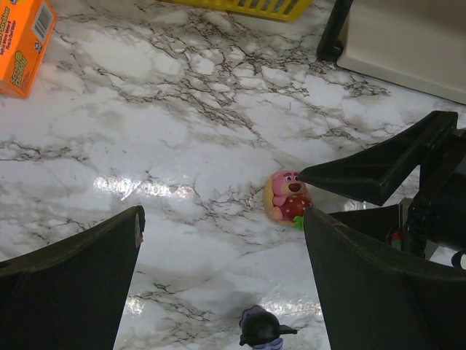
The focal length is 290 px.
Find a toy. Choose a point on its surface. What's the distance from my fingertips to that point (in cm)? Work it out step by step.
Where the fingertips would meet: at (222, 214), depth: about 14.9 cm
Toy: at (287, 197), depth: about 30.2 cm
Forward = object depth - fingertip depth = 30.2 - 14.9 = 15.3 cm
Right of the fingertips: about 6.2 cm
Down from the fingertips: about 0.1 cm
Distance = sqrt(forward^2 + right^2 + down^2) = sqrt(15.3^2 + 6.2^2 + 0.1^2) = 16.5 cm
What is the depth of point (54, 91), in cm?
30.7
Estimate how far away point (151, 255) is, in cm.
30.2
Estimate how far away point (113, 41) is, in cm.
32.9
